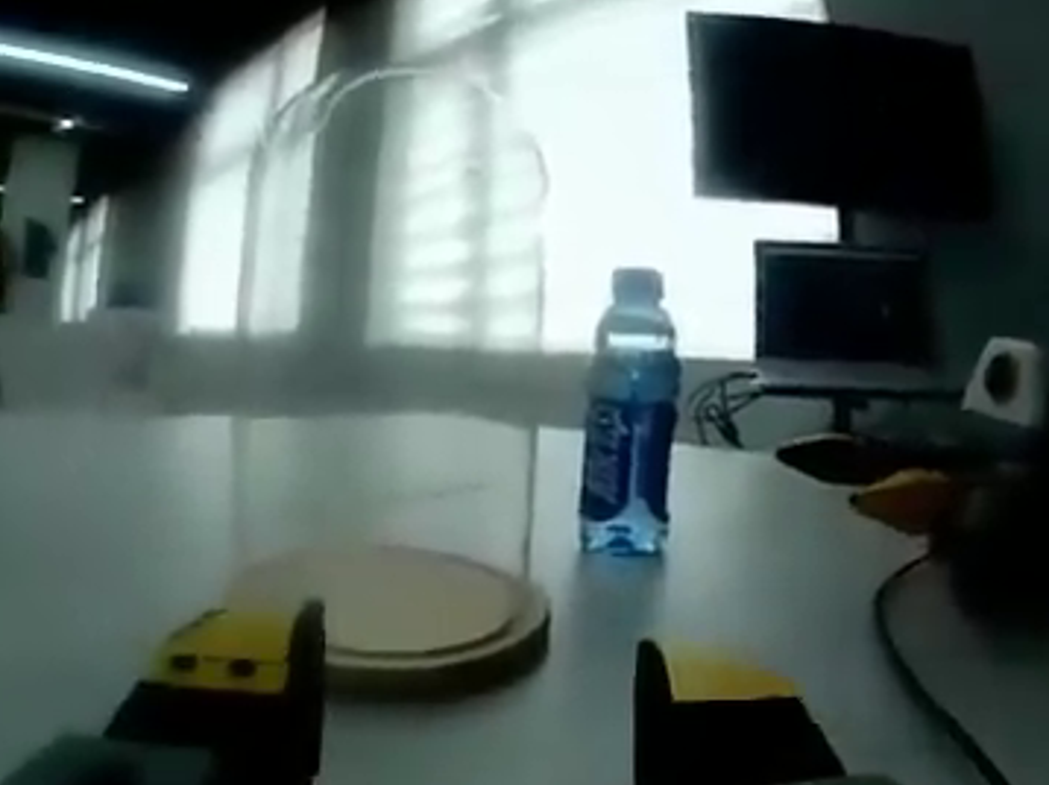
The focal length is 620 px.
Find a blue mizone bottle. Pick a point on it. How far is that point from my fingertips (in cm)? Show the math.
Where the fingertips would meet: at (472, 585), depth ≈ 12.4 cm
Blue mizone bottle: at (631, 423), depth ≈ 44.1 cm
Forward = object depth - fingertip depth = 44.1 - 12.4 = 31.7 cm
Right of the fingertips ≈ 11.0 cm
Down from the fingertips ≈ 0.5 cm
Straight-line distance = √(forward² + right² + down²) = √(31.7² + 11.0² + 0.5²) = 33.6 cm
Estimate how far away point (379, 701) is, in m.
0.22
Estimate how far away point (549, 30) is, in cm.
189.3
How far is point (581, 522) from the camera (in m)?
0.47
